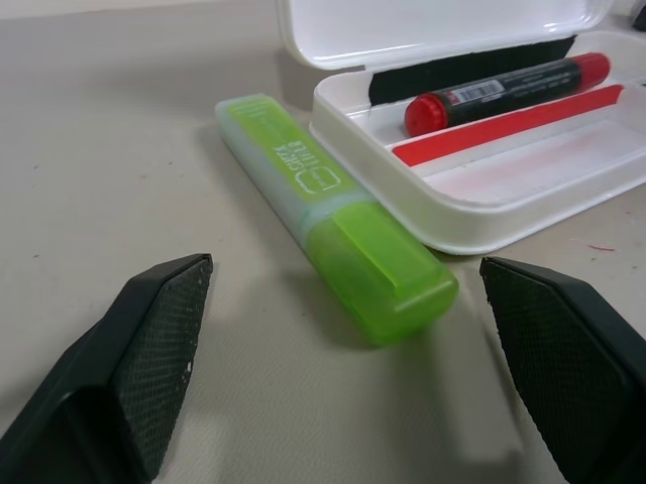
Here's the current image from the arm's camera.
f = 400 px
The camera's distance to the highlighter at column 333, row 232 comes out to 10.6 cm.
The spot at pixel column 382, row 227 appears at a camera distance of 10.6 cm.
The camera is separated from the spot at pixel column 634, row 188 by 14.3 cm.
Between the spot at pixel column 323, row 435 and the spot at pixel column 622, row 129, the one lying at greater depth is the spot at pixel column 622, row 129.
The range from the camera to the spot at pixel column 298, row 237 is 11.5 cm.
In this image, the depth of the spot at pixel column 485, row 300 is roughly 10.7 cm.
In this image, the depth of the spot at pixel column 232, row 255 is roughly 11.6 cm.
